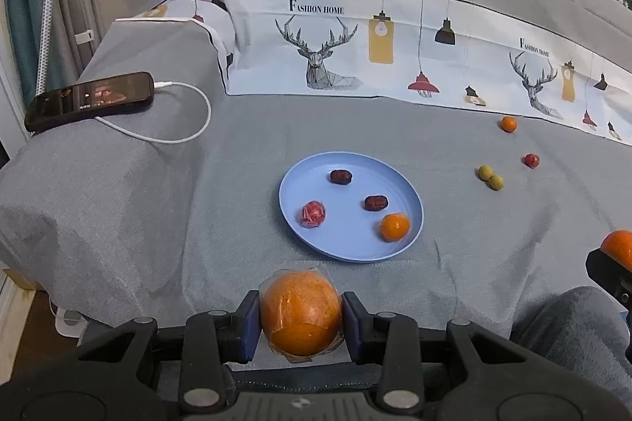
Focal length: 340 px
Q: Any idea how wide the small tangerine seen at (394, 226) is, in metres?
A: 0.042 m.
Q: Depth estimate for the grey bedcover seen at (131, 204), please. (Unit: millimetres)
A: 286 mm.
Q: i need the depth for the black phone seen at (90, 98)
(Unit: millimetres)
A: 322 mm.
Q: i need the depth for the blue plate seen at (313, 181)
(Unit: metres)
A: 0.493 m.
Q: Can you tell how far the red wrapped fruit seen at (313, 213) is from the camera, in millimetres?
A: 430 mm.
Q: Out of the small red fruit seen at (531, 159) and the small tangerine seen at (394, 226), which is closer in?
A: The small tangerine.
